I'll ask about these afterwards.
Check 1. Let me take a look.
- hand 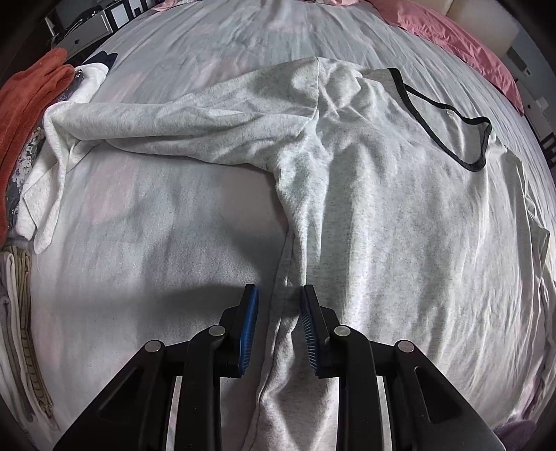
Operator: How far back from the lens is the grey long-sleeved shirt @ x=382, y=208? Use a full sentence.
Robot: The image puts the grey long-sleeved shirt @ x=382, y=208 at a depth of 0.147 m.
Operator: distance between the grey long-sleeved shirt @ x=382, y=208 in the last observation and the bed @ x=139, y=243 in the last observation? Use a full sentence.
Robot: The grey long-sleeved shirt @ x=382, y=208 in the last observation and the bed @ x=139, y=243 in the last observation are 0.184 m apart.
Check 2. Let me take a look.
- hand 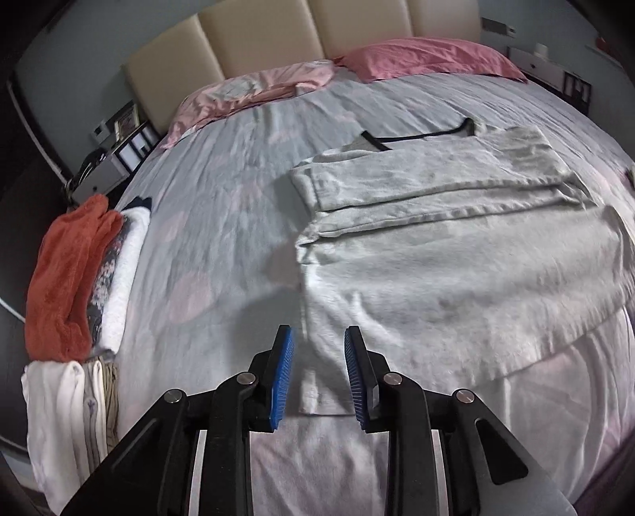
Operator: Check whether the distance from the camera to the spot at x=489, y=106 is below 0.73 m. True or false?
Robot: True
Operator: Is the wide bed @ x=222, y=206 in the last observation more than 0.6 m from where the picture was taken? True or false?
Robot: False
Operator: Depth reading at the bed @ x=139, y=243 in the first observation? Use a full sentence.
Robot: The bed @ x=139, y=243 in the first observation appears at a camera distance of 0.134 m.
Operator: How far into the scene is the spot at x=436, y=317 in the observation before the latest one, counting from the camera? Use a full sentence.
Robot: Relative to the camera, the spot at x=436, y=317 in the observation before the latest one sits at a depth of 0.125 m.
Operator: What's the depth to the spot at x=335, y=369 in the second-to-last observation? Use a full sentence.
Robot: The image puts the spot at x=335, y=369 in the second-to-last observation at a depth of 0.065 m.
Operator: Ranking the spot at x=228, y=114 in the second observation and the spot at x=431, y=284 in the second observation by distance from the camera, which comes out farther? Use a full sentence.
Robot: Out of the spot at x=228, y=114 in the second observation and the spot at x=431, y=284 in the second observation, the one further from the camera is the spot at x=228, y=114 in the second observation.
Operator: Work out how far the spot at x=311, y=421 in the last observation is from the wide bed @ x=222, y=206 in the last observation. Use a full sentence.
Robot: Between the spot at x=311, y=421 in the last observation and the wide bed @ x=222, y=206 in the last observation, the distance is 0.325 m.
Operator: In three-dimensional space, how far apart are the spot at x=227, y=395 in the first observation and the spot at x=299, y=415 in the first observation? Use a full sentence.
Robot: The segment joining the spot at x=227, y=395 in the first observation and the spot at x=299, y=415 in the first observation has a length of 0.050 m.
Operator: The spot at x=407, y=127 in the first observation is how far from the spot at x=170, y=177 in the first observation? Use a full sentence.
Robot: The estimated distance from the spot at x=407, y=127 in the first observation to the spot at x=170, y=177 in the first observation is 0.237 m.
